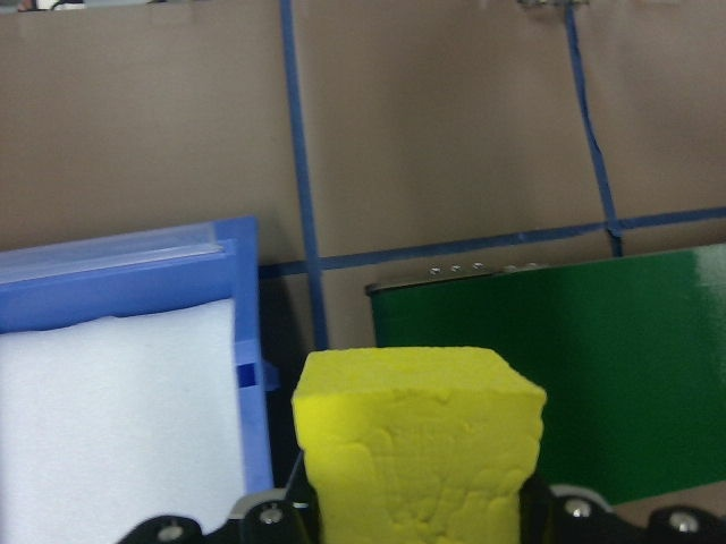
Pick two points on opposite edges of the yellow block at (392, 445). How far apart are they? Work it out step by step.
Real size ≈ 6.5 cm
Edges: (301, 445), (538, 445)
Size in pixels = 538 - 301 = 237 px
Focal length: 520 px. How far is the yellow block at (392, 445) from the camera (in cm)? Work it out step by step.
Depth = focal length · real size / size in pixels = 520 · 6.5 / 237 = 14.3 cm
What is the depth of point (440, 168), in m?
0.392
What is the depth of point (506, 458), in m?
0.144
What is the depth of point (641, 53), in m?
0.429
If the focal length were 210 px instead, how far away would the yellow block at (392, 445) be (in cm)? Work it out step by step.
Depth = focal length · real size / size in pixels = 210 · 6.5 / 237 = 5.8 cm
